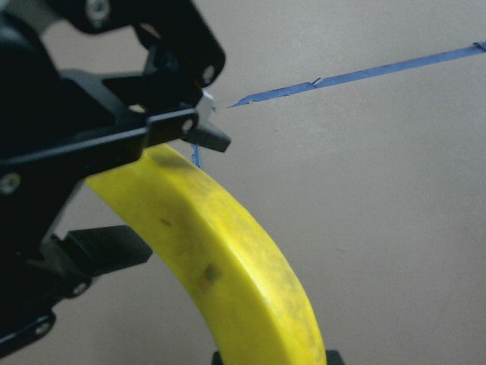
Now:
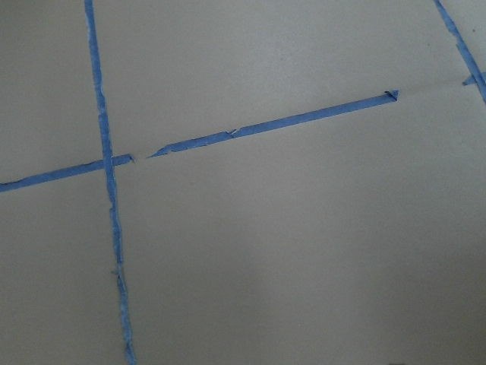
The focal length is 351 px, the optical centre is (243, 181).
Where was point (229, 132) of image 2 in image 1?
[312, 83]
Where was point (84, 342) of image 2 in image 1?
[167, 284]
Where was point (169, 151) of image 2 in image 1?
[251, 101]
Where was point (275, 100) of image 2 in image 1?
[358, 53]
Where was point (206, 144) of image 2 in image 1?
[288, 94]
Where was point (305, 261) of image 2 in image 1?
[403, 207]
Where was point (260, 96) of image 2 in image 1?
[342, 50]
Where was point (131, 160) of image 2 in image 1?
[213, 109]
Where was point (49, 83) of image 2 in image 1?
[131, 42]
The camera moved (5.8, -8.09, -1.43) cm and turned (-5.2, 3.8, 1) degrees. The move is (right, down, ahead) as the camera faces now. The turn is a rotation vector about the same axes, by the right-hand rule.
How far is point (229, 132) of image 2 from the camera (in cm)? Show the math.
Match in image 1: (312, 83)
Lens distortion: small
Corrected for the turn = (312, 83) rotated by (5.2, -3.8, -1) degrees = (288, 48)
Parallax in y = 48 - 132 = -84 px
Pixels from centre = 48 - 181 = -133 px
Depth = (focal length × move down - pixels from centre × move ahead) / parallax = (351 × (-8.09) - (-133) × (-1.43)) / (-84) = (-2839.59 - 190.19) / (-84) = -3029.78 / (-84) = 36.1 cm
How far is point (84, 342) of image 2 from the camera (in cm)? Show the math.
Match in image 1: (167, 284)
Lens distortion: small
Corrected for the turn = (167, 284) rotated by (5.2, -3.8, -1) degrees = (146, 253)
Parallax in y = 253 - 342 = -89 px
Pixels from centre = 253 - 181 = 72 px
Depth = (focal length × move down - pixels from centre × move ahead) / parallax = (351 × (-8.09) - 72 × (-1.43)) / (-89) = (-2839.59 - (-102.96)) / (-89) = -2736.63 / (-89) = 30.7 cm
